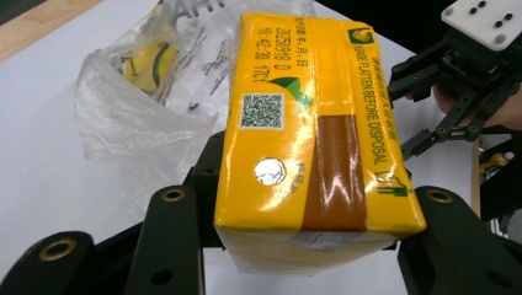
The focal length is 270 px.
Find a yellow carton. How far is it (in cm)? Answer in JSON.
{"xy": [318, 205], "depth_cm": 6.3}
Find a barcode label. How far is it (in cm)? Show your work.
Position in the image: (264, 105)
Edge pixels: (241, 111), (283, 111)
Size in the image = 283 − 241 = 42 px
Physical size ≈ 1.1 cm
Distance from the camera = focal length × physical size ÷ size in the image = 270 × 1.1 ÷ 42 = 7.1 cm
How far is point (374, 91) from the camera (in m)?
0.078
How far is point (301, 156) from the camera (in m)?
0.068
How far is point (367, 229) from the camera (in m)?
0.062
